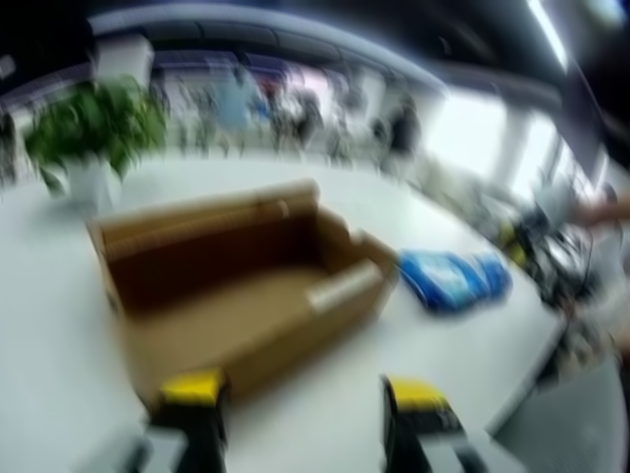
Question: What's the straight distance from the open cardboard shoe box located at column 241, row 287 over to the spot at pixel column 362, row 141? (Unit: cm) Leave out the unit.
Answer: 306

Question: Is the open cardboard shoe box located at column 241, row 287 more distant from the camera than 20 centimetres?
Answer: yes

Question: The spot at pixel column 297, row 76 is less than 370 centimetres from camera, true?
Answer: yes

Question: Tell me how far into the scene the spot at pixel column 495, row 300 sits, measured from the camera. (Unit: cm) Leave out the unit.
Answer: 43

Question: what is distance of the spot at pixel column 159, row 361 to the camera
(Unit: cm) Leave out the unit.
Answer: 19

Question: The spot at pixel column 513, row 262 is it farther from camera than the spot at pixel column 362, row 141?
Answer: no

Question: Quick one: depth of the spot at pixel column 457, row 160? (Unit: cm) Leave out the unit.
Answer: 414

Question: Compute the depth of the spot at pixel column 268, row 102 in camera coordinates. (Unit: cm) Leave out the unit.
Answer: 525

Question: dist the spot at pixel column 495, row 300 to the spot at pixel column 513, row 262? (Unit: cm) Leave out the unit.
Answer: 10

